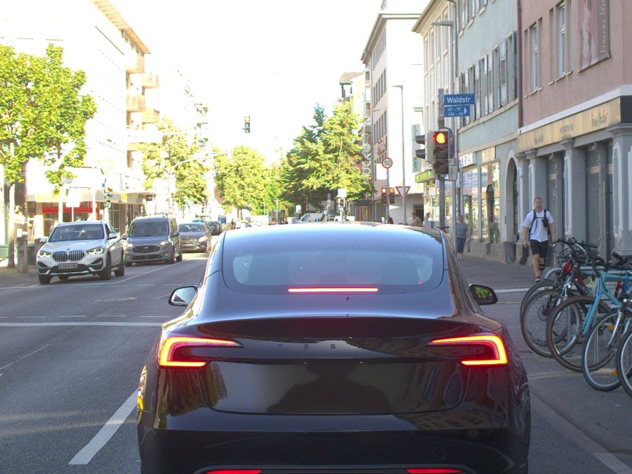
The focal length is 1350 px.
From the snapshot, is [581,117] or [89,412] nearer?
[89,412]

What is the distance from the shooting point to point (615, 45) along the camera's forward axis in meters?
28.6

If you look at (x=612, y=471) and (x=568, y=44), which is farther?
(x=568, y=44)

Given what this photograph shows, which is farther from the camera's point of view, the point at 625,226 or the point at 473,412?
the point at 625,226

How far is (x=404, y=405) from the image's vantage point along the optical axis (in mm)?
5560

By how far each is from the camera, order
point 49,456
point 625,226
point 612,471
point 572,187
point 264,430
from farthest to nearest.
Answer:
point 572,187
point 625,226
point 49,456
point 612,471
point 264,430

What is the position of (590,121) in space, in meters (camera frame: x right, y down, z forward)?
(6.34, -2.66, 31.22)

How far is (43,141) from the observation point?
44.2 metres

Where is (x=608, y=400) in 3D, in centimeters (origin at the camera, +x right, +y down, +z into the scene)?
(234, 130, 1079)

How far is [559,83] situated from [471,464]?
3066 centimetres

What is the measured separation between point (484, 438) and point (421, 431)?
300 millimetres

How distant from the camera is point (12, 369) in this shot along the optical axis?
13.5 metres

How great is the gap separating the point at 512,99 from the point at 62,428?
114ft

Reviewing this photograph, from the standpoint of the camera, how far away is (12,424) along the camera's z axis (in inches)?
392

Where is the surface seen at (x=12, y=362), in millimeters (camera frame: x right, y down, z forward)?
(-3212, 1320, 14343)

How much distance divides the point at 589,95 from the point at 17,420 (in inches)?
935

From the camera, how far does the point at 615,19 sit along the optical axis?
28.7m

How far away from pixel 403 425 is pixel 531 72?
35.0 metres

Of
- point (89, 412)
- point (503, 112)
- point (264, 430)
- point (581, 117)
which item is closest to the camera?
point (264, 430)

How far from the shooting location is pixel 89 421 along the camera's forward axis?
1004 cm

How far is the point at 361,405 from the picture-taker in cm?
574

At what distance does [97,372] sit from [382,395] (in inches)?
311

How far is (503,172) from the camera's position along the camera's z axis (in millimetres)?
45908
